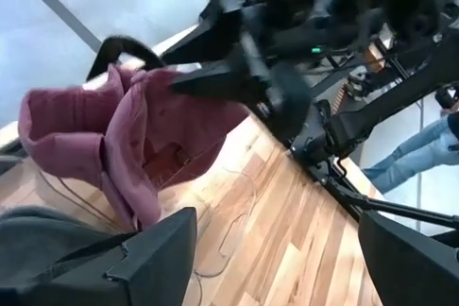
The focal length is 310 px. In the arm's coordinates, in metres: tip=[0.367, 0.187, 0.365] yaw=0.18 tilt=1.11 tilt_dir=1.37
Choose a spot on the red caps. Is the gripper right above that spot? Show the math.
Red caps: at (116, 132)
Where the gripper would land: below the image
Error right in the image ≈ -0.051 m
Error up in the image ≈ 0.137 m
Image right, in the arm's axes = (cos(yaw), sin(yaw)) = (cos(0.18), sin(0.18)) = (0.984, 0.179)
Image up, in the arm's axes = (-sin(yaw), cos(yaw)) = (-0.179, 0.984)
Move = error right · image right + error up · image up = -0.051 · (0.984, 0.179) + 0.137 · (-0.179, 0.984) = (-0.075, 0.126) m
Target = tip + move = (0.367, 0.187) + (-0.075, 0.126) = (0.292, 0.313) m
Length of the move = √((-0.075)² + 0.126²) = 0.147 m
Lined up (within 0.02 m)? 0.147 ≥ 0.02, so no
